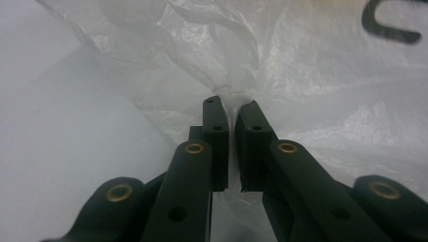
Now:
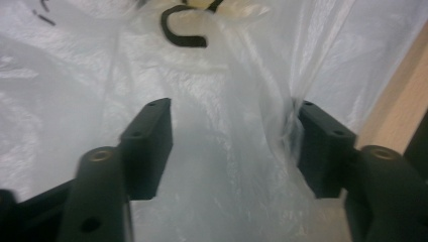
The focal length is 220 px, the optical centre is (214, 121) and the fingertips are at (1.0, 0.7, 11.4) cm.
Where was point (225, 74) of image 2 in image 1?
[404, 53]
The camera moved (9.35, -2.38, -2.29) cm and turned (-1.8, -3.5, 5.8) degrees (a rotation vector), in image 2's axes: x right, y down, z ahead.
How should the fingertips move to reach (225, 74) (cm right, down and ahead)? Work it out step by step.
Match in image 1: (404, 53)
Lens distortion: small
With the camera's turn undone = (404, 53) rotated by (1.8, 3.5, -5.8) degrees = (422, 20)
Parallax in x = 422 - 225 = 197 px
Pixels from centre = 422 - 214 = 208 px
Depth = (focal length * move right - pixels from centre * move ahead) / parallax = (220 * 9.35 - 208 * (-2.29)) / 197 = (2057 - (-476.32)) / 197 = 2533.32 / 197 = 12.9 cm
Right of the camera = (x - centre x) * depth / focal length = (225 - 214) * 12.9 / 220 = 0.6 cm
Down from the camera = (y - centre y) * depth / focal length = (74 - 121) * 12.9 / 220 = -2.8 cm
Offset = (right, down, depth) - fingertips = (0.6, -2.8, 12.9) - (1.0, 0.7, 11.4) = (-0.4, -3.5, 1.5) cm
Would the fingertips close on that exact spot? no
